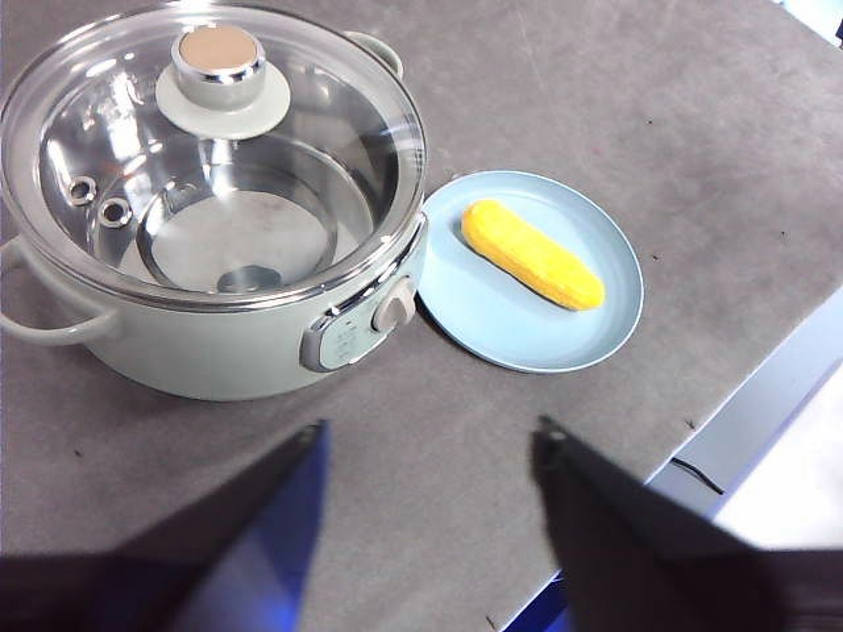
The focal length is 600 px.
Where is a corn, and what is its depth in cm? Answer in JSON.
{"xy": [531, 254], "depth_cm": 48.9}
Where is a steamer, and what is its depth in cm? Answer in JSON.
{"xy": [224, 337], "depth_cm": 32.0}
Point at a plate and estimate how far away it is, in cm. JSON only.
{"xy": [489, 310], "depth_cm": 48.3}
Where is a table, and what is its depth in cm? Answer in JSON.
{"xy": [657, 119], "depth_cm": 64.8}
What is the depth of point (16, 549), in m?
0.352
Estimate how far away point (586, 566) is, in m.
0.101
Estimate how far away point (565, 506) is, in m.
0.109
